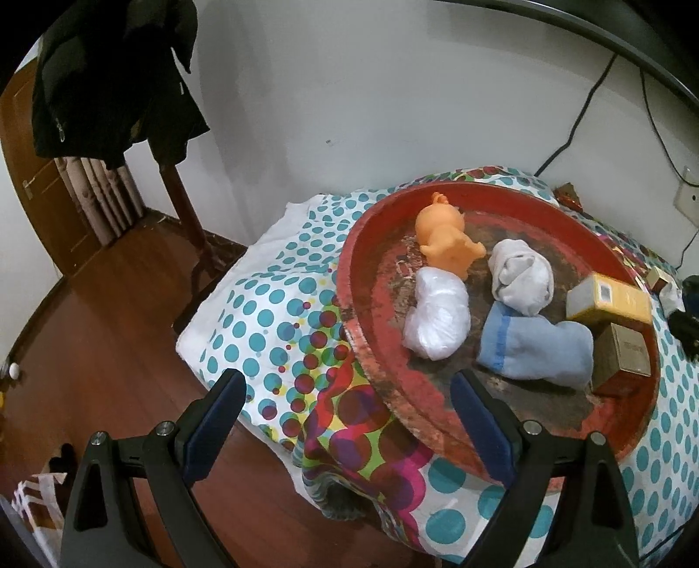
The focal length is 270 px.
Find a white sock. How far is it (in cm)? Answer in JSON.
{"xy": [519, 275], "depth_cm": 17.1}
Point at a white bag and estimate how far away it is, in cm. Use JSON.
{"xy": [437, 318], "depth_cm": 16.0}
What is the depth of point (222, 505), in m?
0.548
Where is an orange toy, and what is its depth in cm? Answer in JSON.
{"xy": [445, 240], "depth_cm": 20.0}
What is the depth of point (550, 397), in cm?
14.8
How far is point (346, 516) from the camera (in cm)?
44.6
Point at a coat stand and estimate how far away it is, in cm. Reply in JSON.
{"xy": [182, 206], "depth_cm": 71.4}
